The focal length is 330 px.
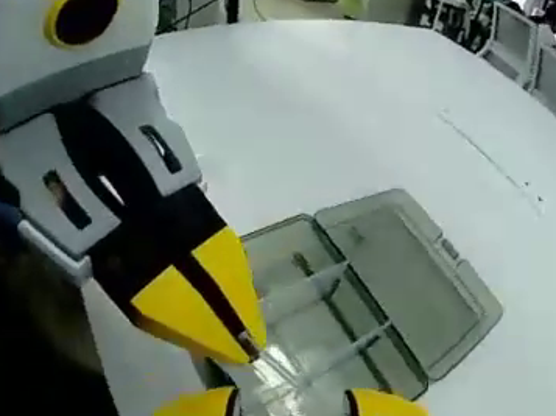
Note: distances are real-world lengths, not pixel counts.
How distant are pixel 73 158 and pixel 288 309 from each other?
0.19m

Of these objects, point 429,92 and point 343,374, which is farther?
point 429,92

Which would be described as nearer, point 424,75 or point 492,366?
point 492,366

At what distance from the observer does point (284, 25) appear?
761mm

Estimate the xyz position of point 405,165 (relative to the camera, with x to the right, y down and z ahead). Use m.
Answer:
(0.164, -0.057, 0.404)

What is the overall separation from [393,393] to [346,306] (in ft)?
0.26

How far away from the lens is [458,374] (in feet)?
0.74

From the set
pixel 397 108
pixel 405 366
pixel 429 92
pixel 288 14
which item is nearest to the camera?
pixel 405 366

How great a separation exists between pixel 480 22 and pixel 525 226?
166.33 inches

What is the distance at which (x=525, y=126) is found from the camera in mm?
604

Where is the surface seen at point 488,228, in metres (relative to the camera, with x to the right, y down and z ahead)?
(0.260, 0.018, 0.350)

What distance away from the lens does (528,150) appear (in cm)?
52.3

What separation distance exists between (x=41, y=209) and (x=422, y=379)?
0.23m

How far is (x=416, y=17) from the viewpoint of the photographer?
3.69 metres

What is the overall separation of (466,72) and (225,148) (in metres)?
0.77

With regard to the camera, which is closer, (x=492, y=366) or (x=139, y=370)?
(x=139, y=370)

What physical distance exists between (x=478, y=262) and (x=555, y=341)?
139 mm

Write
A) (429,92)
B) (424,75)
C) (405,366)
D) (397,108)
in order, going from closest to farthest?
(405,366), (397,108), (429,92), (424,75)

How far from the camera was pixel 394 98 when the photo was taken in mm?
536

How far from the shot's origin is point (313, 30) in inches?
29.83

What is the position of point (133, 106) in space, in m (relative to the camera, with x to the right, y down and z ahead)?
(-0.062, -0.045, 0.129)

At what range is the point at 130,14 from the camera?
0.330 ft

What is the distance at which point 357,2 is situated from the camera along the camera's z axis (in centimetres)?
348.8
